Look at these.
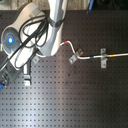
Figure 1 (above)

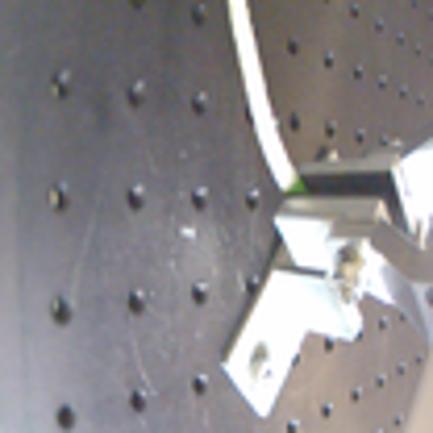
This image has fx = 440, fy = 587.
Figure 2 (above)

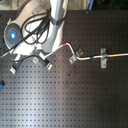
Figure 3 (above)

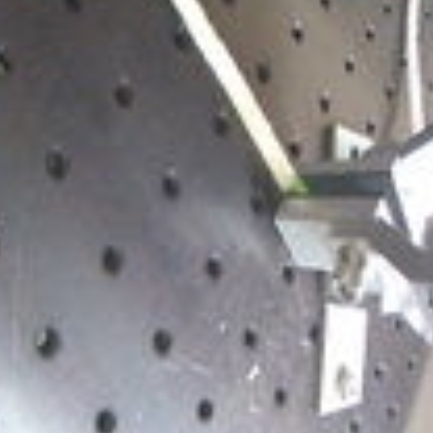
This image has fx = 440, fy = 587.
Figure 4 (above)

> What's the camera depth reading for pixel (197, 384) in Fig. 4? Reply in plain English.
Approximately 5.3 inches.
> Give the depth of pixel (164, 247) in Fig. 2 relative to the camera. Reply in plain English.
I'd estimate 5.6 inches.
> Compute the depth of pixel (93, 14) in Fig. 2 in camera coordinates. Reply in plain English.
Close to 5.0 inches.
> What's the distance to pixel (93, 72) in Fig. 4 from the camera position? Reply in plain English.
Close to 4.5 inches.
